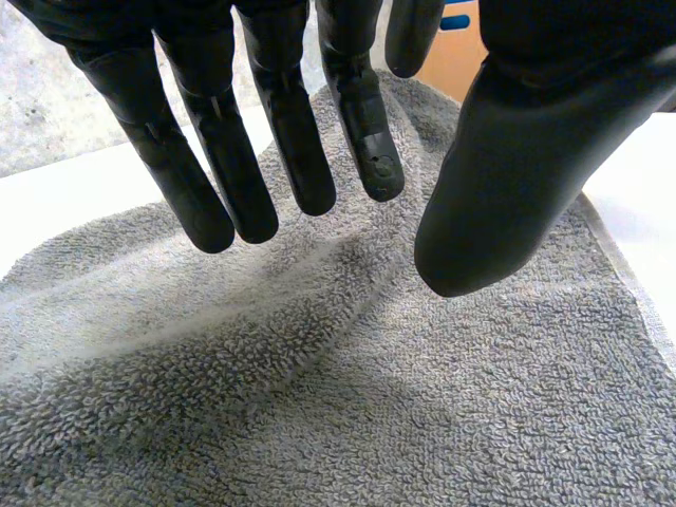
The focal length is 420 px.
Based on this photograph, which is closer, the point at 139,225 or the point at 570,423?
the point at 570,423

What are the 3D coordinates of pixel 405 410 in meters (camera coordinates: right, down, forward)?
(0.024, 0.056, 0.150)

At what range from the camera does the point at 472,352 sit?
6.60 inches

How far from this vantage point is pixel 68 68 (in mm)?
622

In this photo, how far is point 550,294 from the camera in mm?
189

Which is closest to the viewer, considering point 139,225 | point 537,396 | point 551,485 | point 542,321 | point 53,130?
point 551,485

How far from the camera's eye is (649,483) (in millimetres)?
121

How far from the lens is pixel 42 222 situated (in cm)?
43.2

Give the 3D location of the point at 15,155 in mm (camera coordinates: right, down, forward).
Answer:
(-473, -148, 600)

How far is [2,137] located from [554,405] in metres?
0.74

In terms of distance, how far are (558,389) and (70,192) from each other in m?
0.54

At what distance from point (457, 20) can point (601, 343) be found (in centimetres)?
116.8

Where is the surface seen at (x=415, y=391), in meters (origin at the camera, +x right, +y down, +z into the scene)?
(0.029, 0.051, 0.156)

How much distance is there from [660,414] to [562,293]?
2.50 inches

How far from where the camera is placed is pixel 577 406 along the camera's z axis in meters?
0.14

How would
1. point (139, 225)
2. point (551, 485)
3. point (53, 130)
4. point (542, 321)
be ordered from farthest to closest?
point (53, 130) > point (139, 225) > point (542, 321) > point (551, 485)

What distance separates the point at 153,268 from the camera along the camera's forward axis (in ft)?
0.76

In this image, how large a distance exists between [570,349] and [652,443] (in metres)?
0.04

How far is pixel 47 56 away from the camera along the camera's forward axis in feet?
1.97

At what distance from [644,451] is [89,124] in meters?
0.78

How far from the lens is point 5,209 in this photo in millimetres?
465

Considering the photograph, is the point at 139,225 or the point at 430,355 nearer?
the point at 430,355

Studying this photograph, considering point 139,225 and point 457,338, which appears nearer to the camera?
point 457,338
